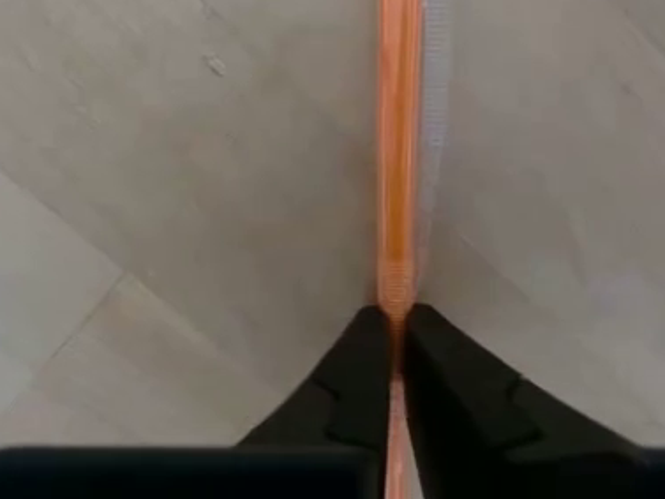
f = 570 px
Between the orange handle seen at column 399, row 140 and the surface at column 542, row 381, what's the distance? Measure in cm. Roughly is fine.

5 cm or so.

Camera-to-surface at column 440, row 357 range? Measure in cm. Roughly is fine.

Close to 8 cm.

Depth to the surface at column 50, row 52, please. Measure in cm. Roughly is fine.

The depth is 8 cm.

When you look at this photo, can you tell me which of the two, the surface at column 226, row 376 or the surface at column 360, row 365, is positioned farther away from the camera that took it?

It's the surface at column 226, row 376.

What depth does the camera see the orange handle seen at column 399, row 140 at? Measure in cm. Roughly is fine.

9 cm from the camera.

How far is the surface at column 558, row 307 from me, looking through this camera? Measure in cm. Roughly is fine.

Approximately 10 cm.

